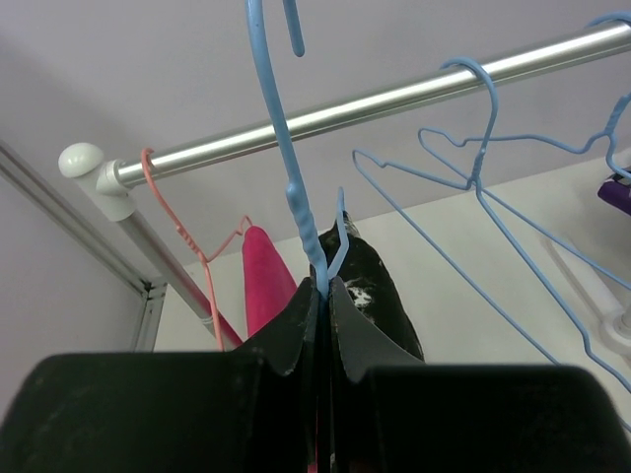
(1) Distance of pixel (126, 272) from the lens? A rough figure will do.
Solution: 0.85 m or so.
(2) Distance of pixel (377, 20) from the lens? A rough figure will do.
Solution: 0.55 m or so.
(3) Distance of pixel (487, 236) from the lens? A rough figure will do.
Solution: 0.71 m or so.
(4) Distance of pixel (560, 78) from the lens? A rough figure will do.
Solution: 0.63 m or so.
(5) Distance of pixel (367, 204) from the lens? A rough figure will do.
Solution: 0.80 m or so.
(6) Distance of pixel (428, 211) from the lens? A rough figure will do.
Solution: 0.79 m or so.
